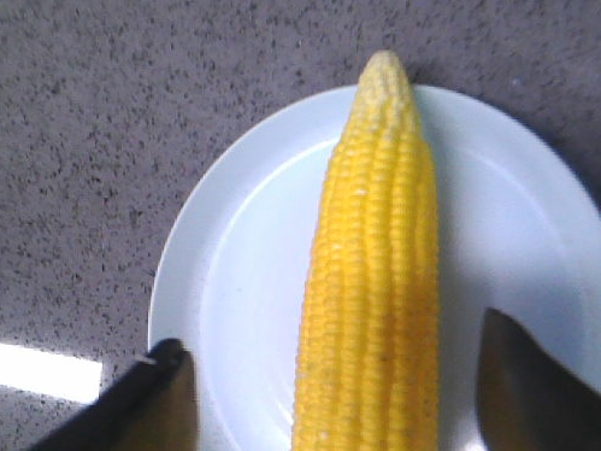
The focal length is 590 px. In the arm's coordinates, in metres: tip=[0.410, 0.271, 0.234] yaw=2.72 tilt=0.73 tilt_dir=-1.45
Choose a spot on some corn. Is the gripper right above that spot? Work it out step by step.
Corn: at (364, 433)
Spot straight below the gripper: (473, 371)
Error right in the image ≈ -0.025 m
Error up in the image ≈ -0.018 m
Image right, in the arm's axes = (cos(yaw), sin(yaw)) = (cos(2.72), sin(2.72)) = (-0.912, 0.409)
Image up, in the arm's axes = (-sin(yaw), cos(yaw)) = (-0.409, -0.912)
Move = error right × image right + error up × image up = -0.025 × (-0.912, 0.409) + (-0.018) × (-0.409, -0.912) = (0.030, 0.006) m
Target = tip + move = (0.410, 0.271) + (0.030, 0.006) = (0.440, 0.277) m
Length of the move = √(0.030² + 0.006²) = 0.031 m
Lined up (within 0.02 m)? 0.031 ≥ 0.02, so no
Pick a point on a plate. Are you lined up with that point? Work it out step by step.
Plate: at (528, 250)
Spot straight below the gripper: (473, 371)
Error right in the image ≈ 0.023 m
Error up in the image ≈ 0.041 m
Image right, in the arm's axes = (cos(yaw), sin(yaw)) = (cos(2.72), sin(2.72)) = (-0.912, 0.409)
Image up, in the arm's axes = (-sin(yaw), cos(yaw)) = (-0.409, -0.912)
Move = error right × image right + error up × image up = 0.023 × (-0.912, 0.409) + 0.041 × (-0.409, -0.912) = (-0.038, -0.028) m
Target = tip + move = (0.410, 0.271) + (-0.038, -0.028) = (0.372, 0.243) m
Length of the move = √((-0.038)² + (-0.028)²) = 0.047 m
Lined up (within 0.02 m)? 0.047 ≥ 0.02, so no
